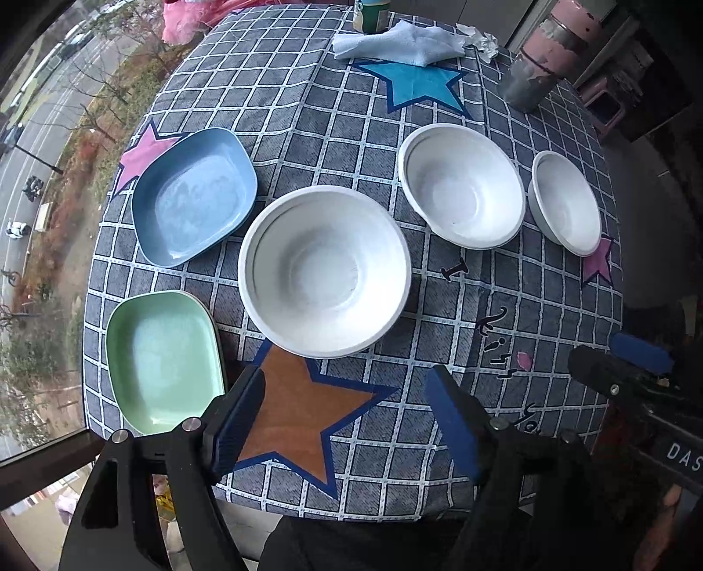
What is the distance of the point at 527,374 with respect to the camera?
24.0 centimetres

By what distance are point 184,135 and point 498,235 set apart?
14.31 inches

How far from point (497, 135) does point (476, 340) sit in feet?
0.851

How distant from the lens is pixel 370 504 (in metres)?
0.211

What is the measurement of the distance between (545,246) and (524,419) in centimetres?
20.4

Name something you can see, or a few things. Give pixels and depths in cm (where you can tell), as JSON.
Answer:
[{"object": "blue plate", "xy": [193, 195], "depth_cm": 23.8}, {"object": "green plate", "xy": [162, 357], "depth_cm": 22.2}, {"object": "green-labelled bottle", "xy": [371, 16]}, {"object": "light blue cloth", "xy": [397, 43]}, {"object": "grey-pink cup", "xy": [542, 66]}]

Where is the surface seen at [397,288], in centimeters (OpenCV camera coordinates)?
(4.0, -0.9, 20.3)

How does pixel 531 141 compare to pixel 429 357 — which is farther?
pixel 531 141

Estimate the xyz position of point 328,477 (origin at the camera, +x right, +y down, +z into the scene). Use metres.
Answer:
(-0.016, 0.176, 0.225)

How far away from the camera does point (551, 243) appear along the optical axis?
0.251 m

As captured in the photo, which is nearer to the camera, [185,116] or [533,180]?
[533,180]

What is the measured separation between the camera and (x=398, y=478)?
0.226 m

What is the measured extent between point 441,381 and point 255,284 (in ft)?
0.501

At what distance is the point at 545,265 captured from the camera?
9.85 inches

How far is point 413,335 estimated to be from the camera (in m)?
0.238

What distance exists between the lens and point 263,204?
235 millimetres

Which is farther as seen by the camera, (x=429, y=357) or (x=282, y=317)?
(x=429, y=357)

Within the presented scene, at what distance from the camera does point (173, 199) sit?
0.777ft
